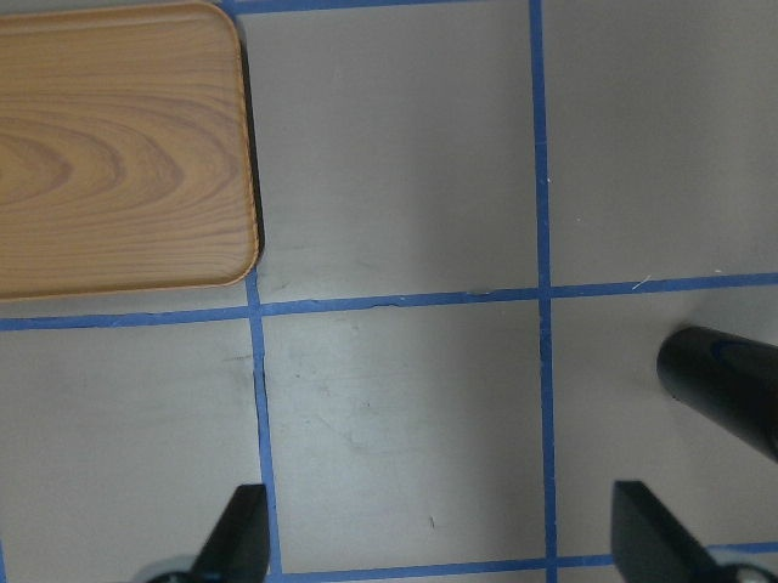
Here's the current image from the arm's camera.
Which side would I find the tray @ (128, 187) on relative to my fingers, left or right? left
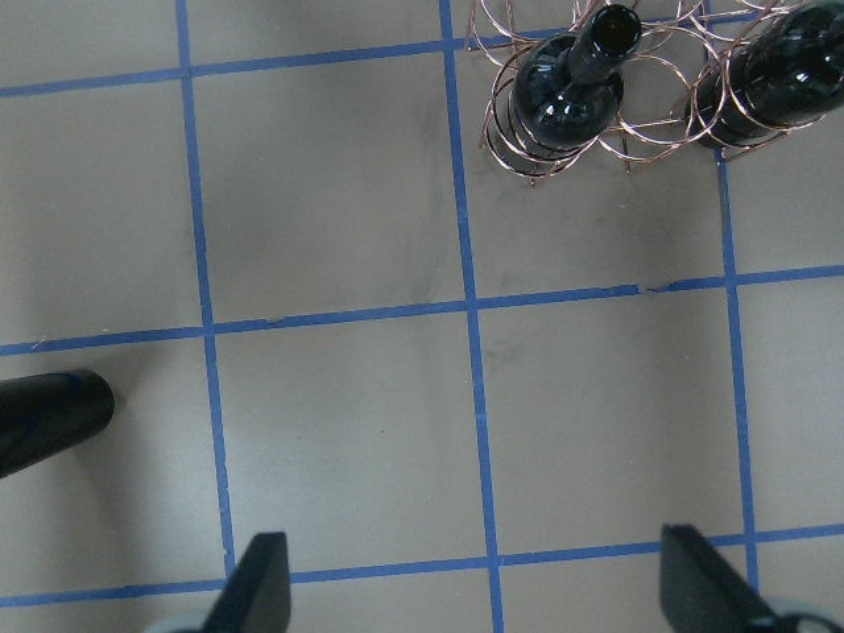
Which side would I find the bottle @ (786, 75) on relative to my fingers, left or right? right
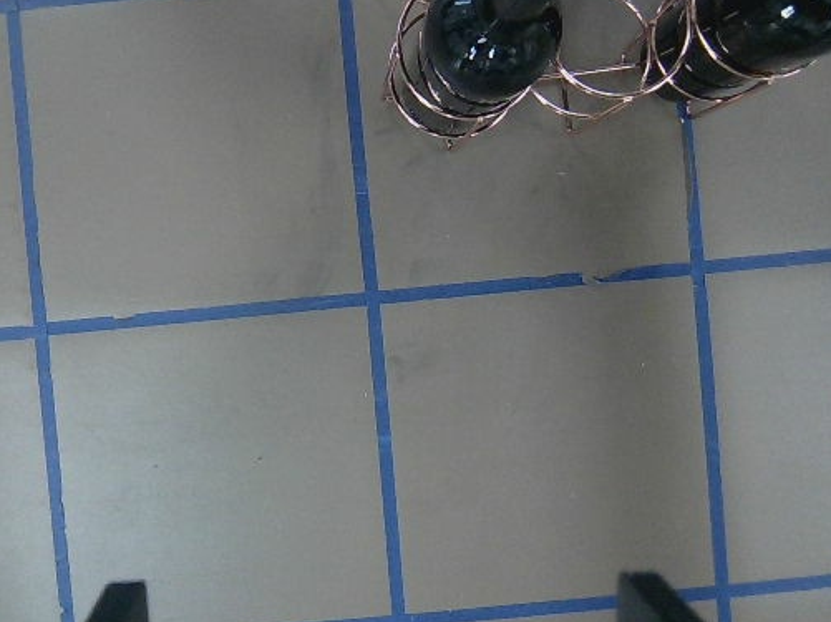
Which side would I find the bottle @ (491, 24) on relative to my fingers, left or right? right
